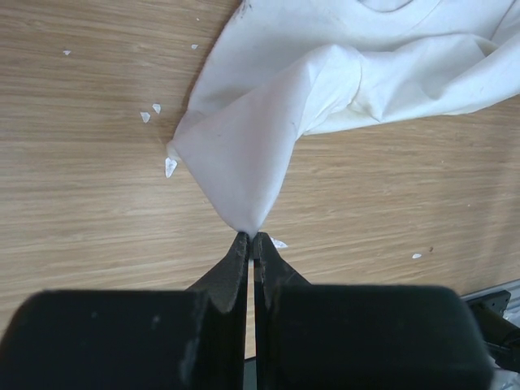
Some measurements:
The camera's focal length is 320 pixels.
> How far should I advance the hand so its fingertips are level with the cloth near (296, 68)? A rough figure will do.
5 in.
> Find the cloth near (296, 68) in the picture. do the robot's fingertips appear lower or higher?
Lower.
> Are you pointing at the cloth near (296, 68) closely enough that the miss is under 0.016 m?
No.
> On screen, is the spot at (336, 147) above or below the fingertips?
Above.
